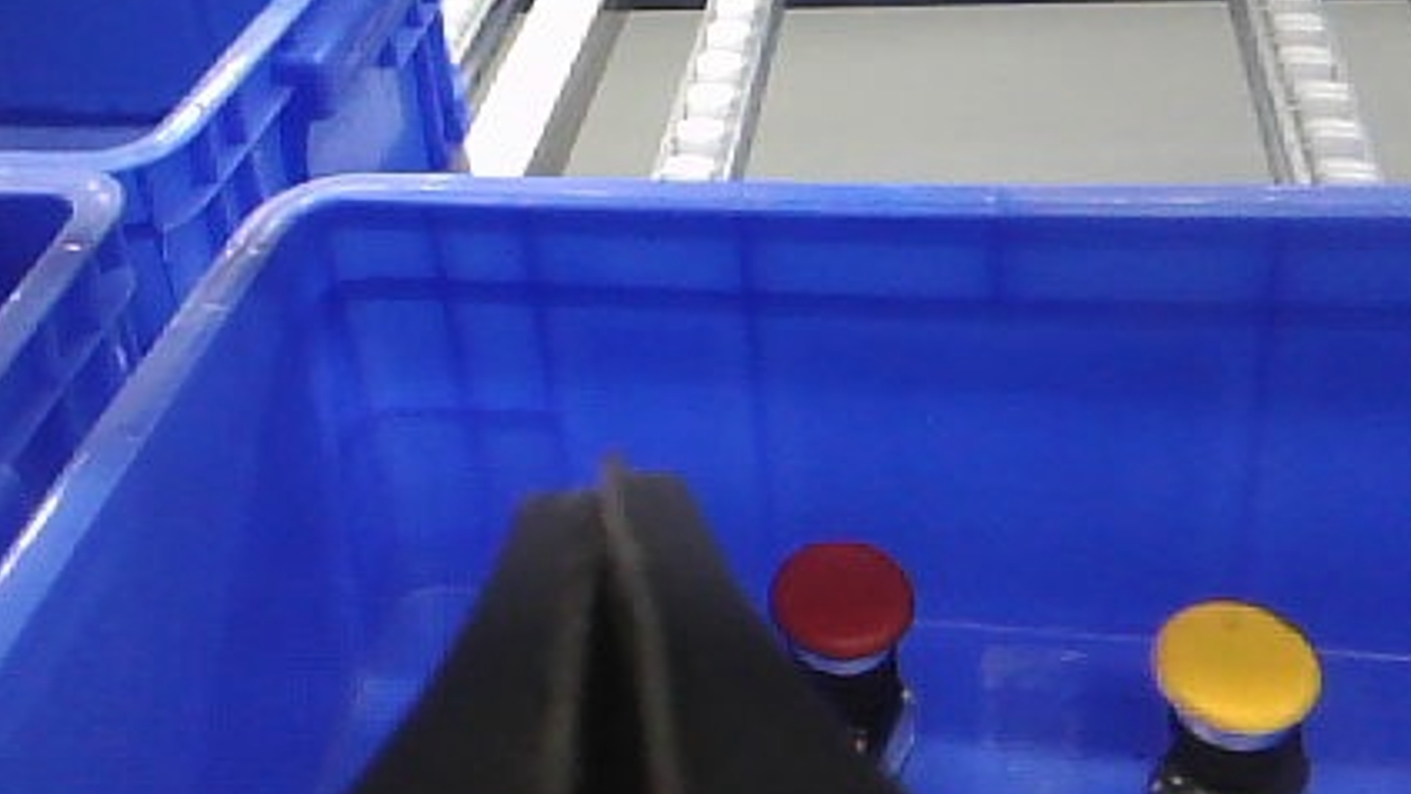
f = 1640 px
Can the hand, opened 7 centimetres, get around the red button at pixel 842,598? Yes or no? yes
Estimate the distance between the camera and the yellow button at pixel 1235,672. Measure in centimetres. 40.9 centimetres
